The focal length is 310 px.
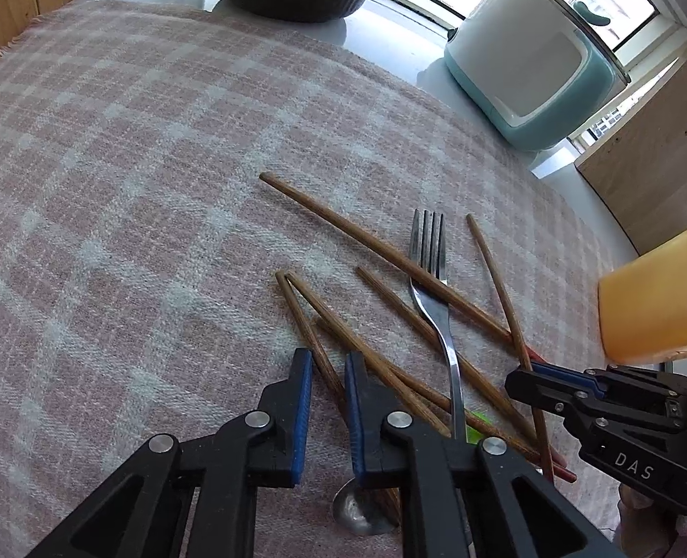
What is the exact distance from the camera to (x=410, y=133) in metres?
0.20

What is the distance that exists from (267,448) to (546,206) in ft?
0.97

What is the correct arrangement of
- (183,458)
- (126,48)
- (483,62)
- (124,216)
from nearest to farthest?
(183,458)
(124,216)
(126,48)
(483,62)

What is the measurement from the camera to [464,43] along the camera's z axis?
225mm

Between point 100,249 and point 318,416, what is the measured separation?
0.392 feet

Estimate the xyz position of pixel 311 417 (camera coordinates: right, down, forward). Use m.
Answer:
(-0.013, 0.058, 0.120)

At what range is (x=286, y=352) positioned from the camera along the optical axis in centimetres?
12.4

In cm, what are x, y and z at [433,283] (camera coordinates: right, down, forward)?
(4.5, 0.2, 15.3)

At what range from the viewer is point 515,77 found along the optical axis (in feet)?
0.66

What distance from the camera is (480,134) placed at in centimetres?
23.3

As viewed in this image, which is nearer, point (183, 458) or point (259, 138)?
point (183, 458)

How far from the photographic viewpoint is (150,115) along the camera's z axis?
131 millimetres

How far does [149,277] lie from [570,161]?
19.38 inches

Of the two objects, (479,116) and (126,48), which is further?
(479,116)

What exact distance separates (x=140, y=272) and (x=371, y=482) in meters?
0.12

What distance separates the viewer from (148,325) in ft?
0.35

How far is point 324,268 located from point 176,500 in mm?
111

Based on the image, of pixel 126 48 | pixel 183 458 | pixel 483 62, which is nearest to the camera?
pixel 183 458

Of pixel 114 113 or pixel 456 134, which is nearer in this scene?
pixel 114 113

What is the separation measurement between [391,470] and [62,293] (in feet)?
0.46

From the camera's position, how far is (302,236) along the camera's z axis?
14.2cm

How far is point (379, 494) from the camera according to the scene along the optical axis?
0.10 metres

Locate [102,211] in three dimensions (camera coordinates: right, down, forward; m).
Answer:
(-0.110, -0.032, 0.109)
